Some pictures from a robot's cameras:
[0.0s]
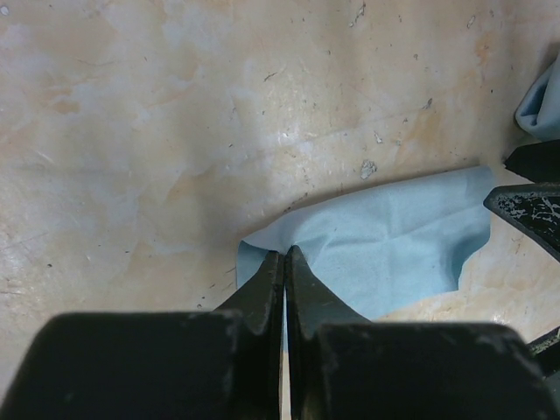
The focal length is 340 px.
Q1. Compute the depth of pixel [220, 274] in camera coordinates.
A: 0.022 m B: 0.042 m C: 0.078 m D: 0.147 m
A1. D

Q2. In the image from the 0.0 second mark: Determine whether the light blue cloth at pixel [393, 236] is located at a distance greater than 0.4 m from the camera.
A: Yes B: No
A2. B

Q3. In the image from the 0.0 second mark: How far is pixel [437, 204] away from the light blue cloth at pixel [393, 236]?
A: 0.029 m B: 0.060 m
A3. A

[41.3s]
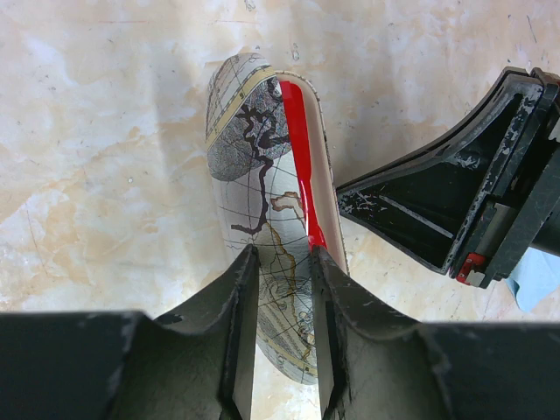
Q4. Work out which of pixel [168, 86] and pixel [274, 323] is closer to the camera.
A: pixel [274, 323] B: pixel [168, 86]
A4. A

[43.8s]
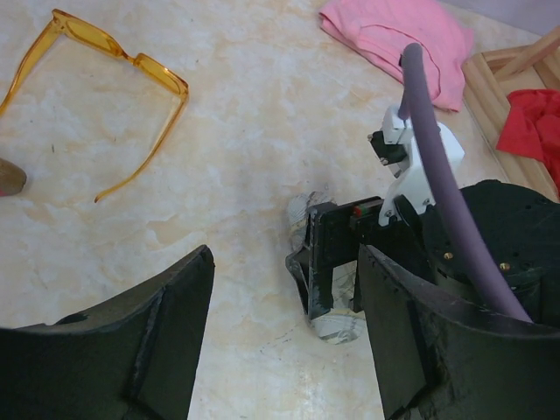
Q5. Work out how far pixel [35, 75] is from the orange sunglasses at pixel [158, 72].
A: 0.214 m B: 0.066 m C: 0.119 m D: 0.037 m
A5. C

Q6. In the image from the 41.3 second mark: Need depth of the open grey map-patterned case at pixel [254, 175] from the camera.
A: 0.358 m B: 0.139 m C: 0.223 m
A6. B

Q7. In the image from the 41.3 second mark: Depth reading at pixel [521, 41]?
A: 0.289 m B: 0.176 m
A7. A

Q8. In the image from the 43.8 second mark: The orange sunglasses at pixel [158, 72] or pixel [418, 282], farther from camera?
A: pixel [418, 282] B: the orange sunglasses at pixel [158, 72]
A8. B

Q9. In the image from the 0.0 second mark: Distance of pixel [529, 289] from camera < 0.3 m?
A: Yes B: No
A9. A

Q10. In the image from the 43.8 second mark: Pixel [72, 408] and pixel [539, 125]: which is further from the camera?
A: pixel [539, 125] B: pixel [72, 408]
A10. A

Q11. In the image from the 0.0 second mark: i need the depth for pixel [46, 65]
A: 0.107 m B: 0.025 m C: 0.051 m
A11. A

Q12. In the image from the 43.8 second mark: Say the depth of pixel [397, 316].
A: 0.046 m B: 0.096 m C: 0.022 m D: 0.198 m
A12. B

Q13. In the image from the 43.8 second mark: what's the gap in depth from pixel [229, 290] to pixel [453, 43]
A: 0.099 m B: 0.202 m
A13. B

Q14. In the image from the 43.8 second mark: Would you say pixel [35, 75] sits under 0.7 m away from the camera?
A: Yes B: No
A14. A

